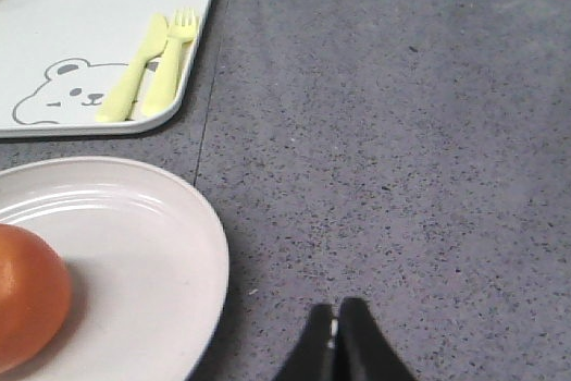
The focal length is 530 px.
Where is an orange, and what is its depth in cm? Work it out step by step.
Pixel: (29, 278)
Edges: (30, 232), (30, 357)
Size in pixels = 357 − 232 = 125 px
Real size ≈ 5.8 cm
Distance from the camera = focal length × real size ÷ size in pixels = 530 × 5.8 ÷ 125 = 24.6 cm
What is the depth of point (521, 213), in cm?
33.0
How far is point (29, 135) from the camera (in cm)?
38.3
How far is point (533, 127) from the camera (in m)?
0.39
